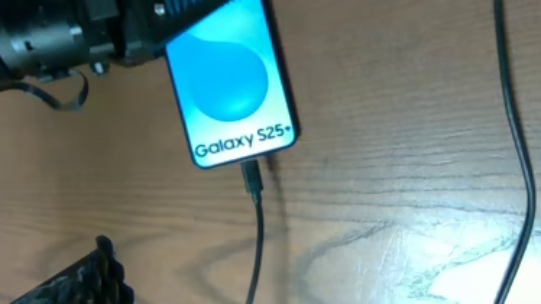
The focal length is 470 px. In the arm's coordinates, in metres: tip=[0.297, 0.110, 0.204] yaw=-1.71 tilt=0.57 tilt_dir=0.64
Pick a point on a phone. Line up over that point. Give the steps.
Phone: pixel (224, 61)
Where the gripper would land: (471, 151)
Gap right in the picture ~ -0.166 m
Gap up in the picture ~ 0.056 m
Picture right, in the arm's axes = (cos(yaw), sin(yaw)) = (cos(-1.71), sin(-1.71)) = (-0.139, -0.990)
Picture up, in the arm's axes = (-sin(yaw), cos(yaw)) = (0.990, -0.139)
Move = gap right * picture right + gap up * picture up = -0.166 * (-0.139, -0.990) + 0.056 * (0.990, -0.139) = (0.079, 0.157) m
Target = tip + move = (0.297, 0.110) + (0.079, 0.157) = (0.376, 0.267) m
Distance to move = sqrt(0.079**2 + 0.157**2) = 0.176 m
Lined up before the move (within 0.02 m)? 0.176 >= 0.02, so no
